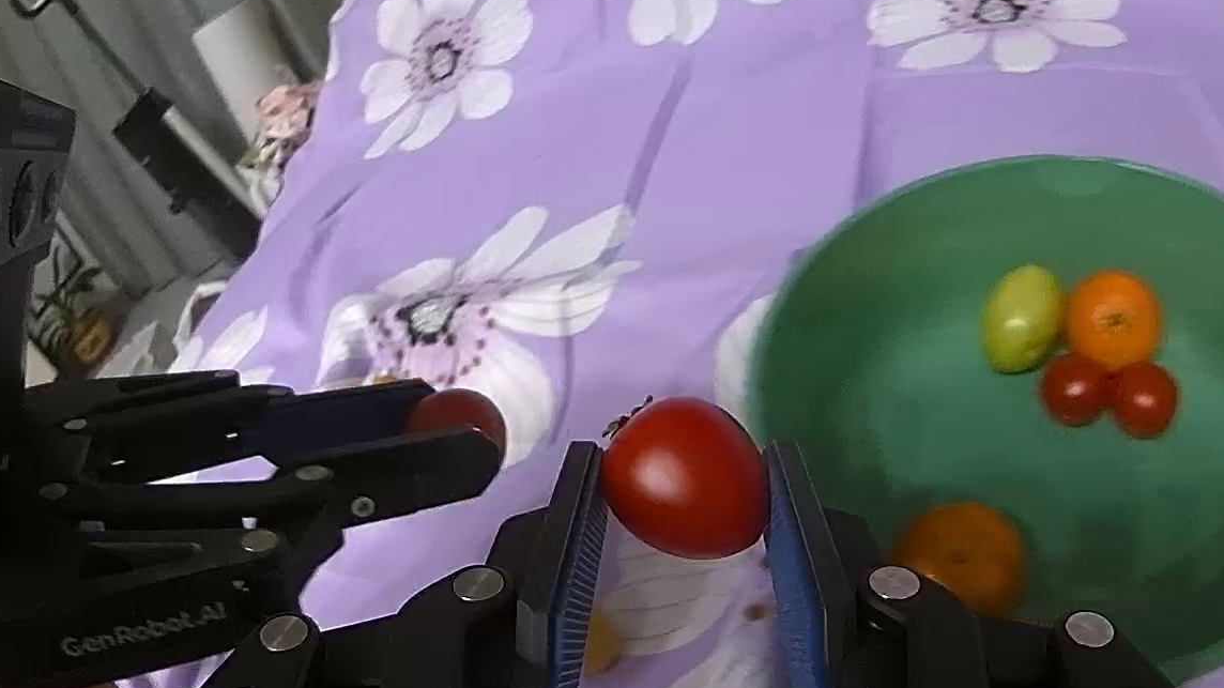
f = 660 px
Question: Someone told to hand over the left one of the bright tomato at (684, 475) and the green fruit at (1022, 311), as seen in this photo, gives the bright tomato at (684, 475). Was that wrong?
1) no
2) yes
Answer: 1)

Question: A horizontal scan of the image sees the green fruit at (1022, 311) before the bright tomato at (684, 475). At which edge, right or left, does the scan finish?
1) left
2) right
Answer: 1)

Question: If a ripple spread out evenly in all directions from the camera, which object would it pass second, the green fruit at (1022, 311) or the bright tomato at (684, 475)?
1) the green fruit
2) the bright tomato
Answer: 1)

